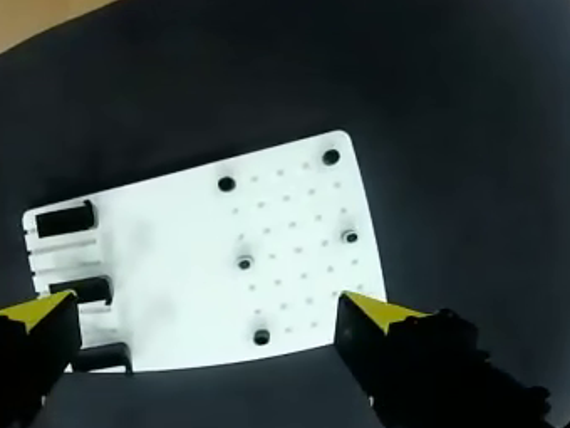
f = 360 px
Looking at this photo, what's the depth of the spot at pixel [106, 292], in meters?
~0.254 metres
Let me know the depth of the board near [213, 225]. Report lengths in meters.
~0.267 metres
the depth at the spot at pixel [71, 412], in meters?
~0.268 metres
Checking: how far is the spot at pixel [334, 190] from my camera right now, in meters?
~0.268 metres
distance from camera to the spot at pixel [126, 412], in meters?
~0.269 metres
Estimate depth: the spot at pixel [359, 281]. Report lengths in meters.
~0.269 metres
What's the depth to the spot at pixel [492, 296], in meters?
~0.272 metres
Camera-to-spot at pixel [91, 398] range, in meters?
~0.269 metres
